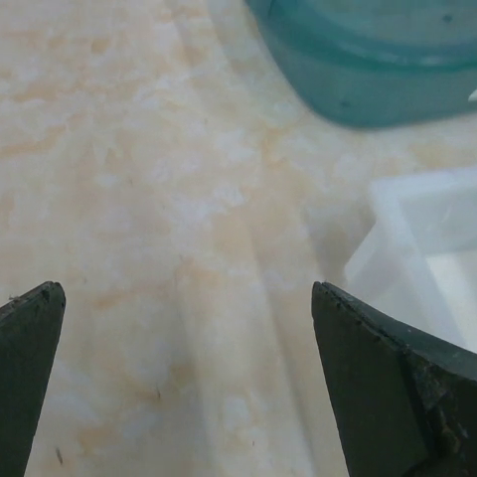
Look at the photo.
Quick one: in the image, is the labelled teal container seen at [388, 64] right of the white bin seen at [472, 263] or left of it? left
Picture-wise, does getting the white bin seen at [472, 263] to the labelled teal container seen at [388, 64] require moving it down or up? up
